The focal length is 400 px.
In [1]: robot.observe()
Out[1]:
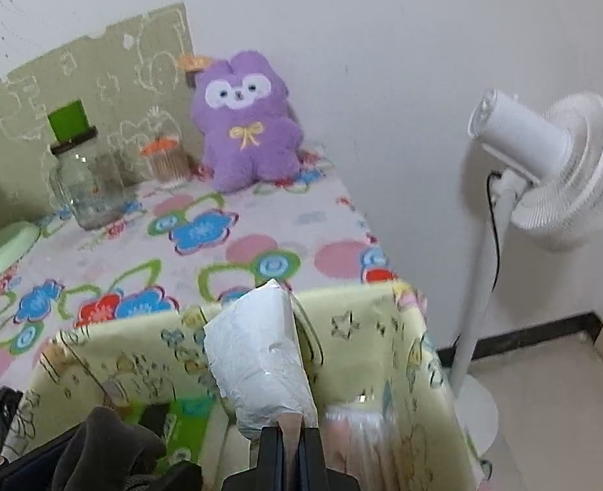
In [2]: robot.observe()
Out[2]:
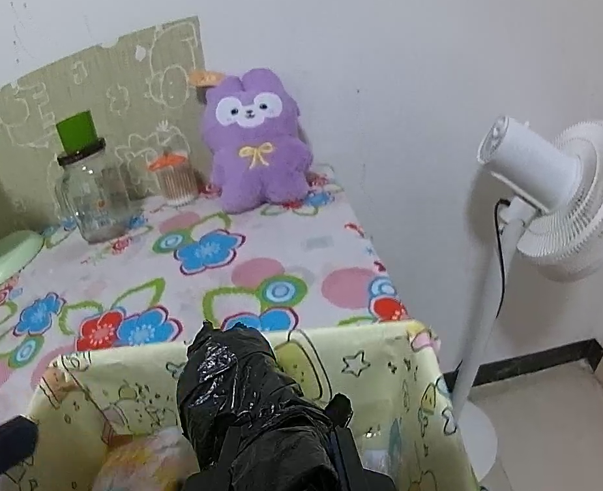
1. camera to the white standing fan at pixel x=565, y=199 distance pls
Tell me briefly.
About 52.4 centimeters from the camera.
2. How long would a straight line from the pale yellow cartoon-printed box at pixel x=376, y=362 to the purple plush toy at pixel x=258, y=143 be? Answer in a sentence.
It's about 39.6 centimeters.
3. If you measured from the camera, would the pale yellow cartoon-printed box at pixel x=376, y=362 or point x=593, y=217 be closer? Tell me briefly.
Should be the pale yellow cartoon-printed box at pixel x=376, y=362.
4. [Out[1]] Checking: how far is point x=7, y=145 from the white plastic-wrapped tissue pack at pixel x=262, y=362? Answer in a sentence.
I'd say 70.8 centimeters.
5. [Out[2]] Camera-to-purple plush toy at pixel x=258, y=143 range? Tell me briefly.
Approximately 51.7 centimeters.
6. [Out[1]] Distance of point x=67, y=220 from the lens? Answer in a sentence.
The camera is 59.9 centimeters from point x=67, y=220.
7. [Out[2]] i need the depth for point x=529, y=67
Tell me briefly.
Depth: 61.3 centimeters.
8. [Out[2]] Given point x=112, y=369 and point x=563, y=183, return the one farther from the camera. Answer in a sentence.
Point x=563, y=183 sits farther back.
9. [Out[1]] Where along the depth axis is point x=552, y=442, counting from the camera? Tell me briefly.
Looks like 83.2 centimeters.
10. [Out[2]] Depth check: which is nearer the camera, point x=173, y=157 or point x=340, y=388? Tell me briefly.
Should be point x=340, y=388.
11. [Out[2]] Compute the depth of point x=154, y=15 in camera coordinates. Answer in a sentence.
It's roughly 51.7 centimeters from the lens.
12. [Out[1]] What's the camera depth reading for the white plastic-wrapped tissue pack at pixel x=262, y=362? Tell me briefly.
Around 12.4 centimeters.
